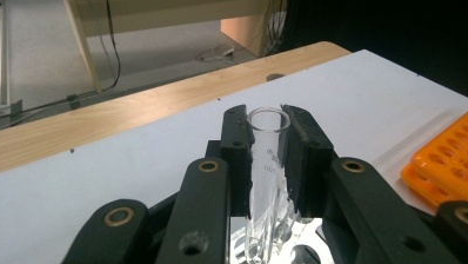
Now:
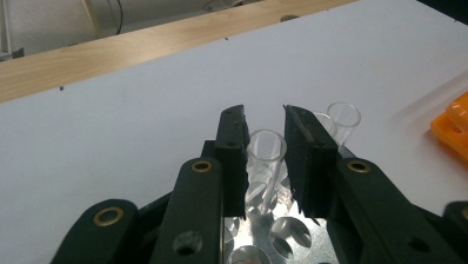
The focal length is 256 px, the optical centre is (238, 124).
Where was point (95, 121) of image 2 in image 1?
[103, 181]
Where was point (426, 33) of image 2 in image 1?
[393, 87]
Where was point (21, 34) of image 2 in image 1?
[21, 87]
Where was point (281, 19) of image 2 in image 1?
[267, 78]
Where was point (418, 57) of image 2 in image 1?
[388, 109]
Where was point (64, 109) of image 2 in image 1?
[74, 170]
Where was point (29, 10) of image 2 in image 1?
[31, 63]
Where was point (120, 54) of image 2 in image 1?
[124, 115]
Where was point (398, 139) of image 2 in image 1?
hidden
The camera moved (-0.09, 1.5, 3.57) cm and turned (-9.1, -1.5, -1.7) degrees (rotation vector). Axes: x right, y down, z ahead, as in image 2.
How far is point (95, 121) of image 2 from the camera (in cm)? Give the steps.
Match in image 1: (103, 181)
Lens distortion: small
With the camera's turn undone = (103, 181) rotated by (9.1, 1.5, 1.7) degrees = (113, 135)
Parallax in x = 113 − 95 = 18 px
Pixels from centre = 113 − 238 = -125 px
Depth = (focal length × move right − pixels from centre × move ahead) / parallax = (256 × (-0.09) − (-125) × 3.57) / 18 = (-23.04 − (-446.25)) / 18 = 423.21 / 18 = 23.5 cm
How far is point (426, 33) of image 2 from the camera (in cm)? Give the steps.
Match in image 1: (393, 87)
Lens distortion: small
With the camera's turn undone = (393, 87) rotated by (9.1, 1.5, 1.7) degrees = (410, 48)
Parallax in x = 410 − 426 = -16 px
Pixels from centre = 410 − 238 = 172 px
Depth = (focal length × move right − pixels from centre × move ahead) / parallax = (256 × (-0.09) − 172 × 3.57) / (-16) = (-23.04 − 614.04) / (-16) = -637.08 / (-16) = 39.8 cm
